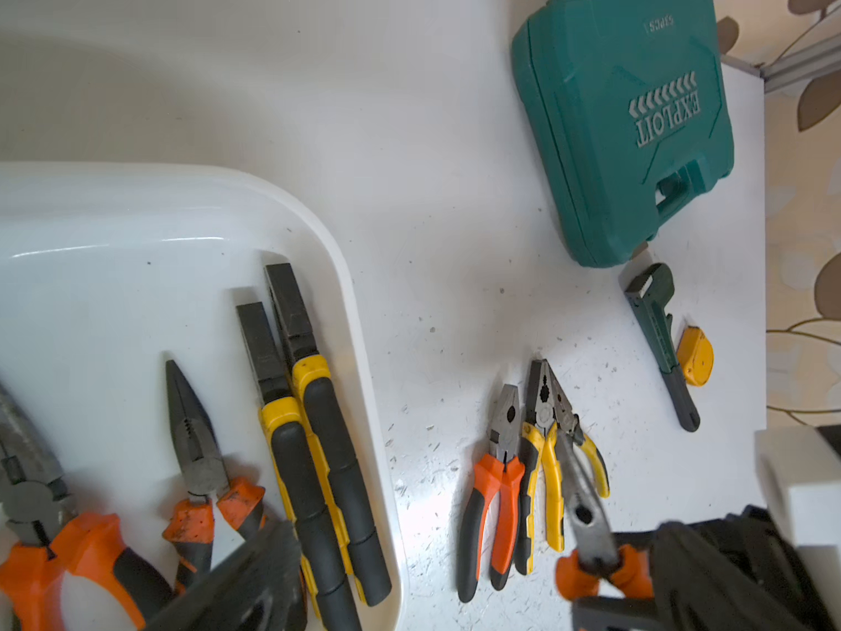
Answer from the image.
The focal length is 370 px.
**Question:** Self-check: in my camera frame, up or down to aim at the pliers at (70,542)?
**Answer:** down

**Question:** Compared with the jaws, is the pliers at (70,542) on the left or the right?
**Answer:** left

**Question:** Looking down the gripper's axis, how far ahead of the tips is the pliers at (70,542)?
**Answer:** 3.9 centimeters

